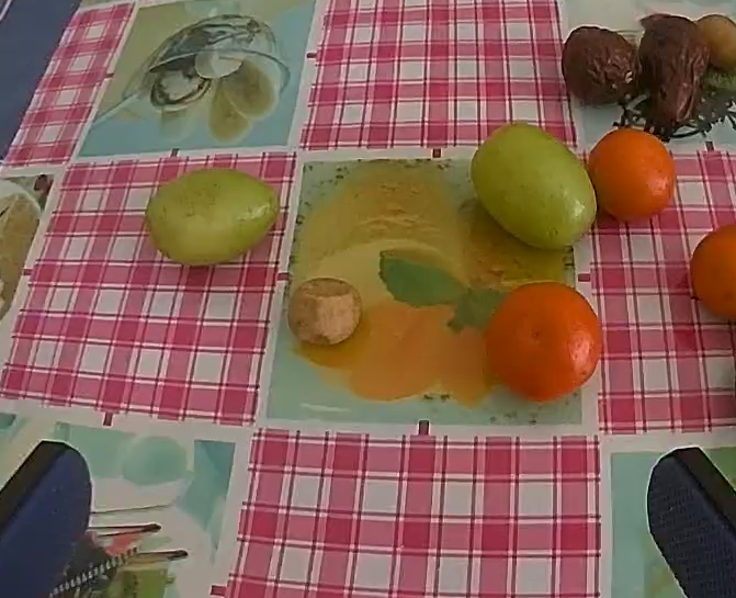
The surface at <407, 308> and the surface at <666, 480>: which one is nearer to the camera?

The surface at <666, 480>

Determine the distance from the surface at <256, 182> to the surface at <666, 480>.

7.9 in

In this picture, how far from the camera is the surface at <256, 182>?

10.3 in

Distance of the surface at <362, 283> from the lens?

10.4 in

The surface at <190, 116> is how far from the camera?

12.5 in

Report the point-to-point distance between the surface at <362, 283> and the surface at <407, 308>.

0.8 in

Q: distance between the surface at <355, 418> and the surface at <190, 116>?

6.9 in

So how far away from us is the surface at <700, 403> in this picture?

8.8 in

